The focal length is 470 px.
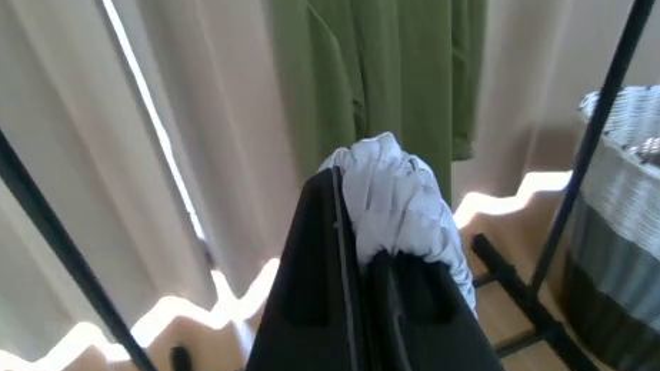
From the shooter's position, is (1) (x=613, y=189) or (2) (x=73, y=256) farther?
(1) (x=613, y=189)

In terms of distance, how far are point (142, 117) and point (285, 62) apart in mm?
224

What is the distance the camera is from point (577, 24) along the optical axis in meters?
0.856

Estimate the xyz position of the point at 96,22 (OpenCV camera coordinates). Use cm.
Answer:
(-28.4, -19.9, 55.9)

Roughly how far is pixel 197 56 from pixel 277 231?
41.1cm

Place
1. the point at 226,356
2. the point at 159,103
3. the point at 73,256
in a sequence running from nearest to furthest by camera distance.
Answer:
the point at 73,256, the point at 159,103, the point at 226,356

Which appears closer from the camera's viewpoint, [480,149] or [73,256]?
[73,256]

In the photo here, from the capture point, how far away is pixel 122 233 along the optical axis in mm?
803

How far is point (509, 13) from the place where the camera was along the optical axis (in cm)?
79.6

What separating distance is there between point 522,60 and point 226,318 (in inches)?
31.22

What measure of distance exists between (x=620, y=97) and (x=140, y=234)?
842 mm

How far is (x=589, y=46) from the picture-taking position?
90.4 centimetres

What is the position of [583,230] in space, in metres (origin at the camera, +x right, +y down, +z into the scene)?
(0.461, 0.082, 0.850)

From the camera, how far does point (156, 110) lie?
0.662 metres

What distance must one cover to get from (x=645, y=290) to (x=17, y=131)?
3.153 ft

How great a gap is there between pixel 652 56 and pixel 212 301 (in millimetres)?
1051

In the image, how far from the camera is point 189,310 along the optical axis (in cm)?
97.2

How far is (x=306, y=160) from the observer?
0.828 meters

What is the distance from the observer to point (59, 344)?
91.4cm

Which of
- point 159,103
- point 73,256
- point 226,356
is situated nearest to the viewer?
point 73,256

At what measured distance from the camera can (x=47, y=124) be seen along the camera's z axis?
636 mm

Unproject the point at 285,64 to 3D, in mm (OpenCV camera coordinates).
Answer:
(-68, -181, 704)

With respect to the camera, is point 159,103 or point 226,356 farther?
point 226,356
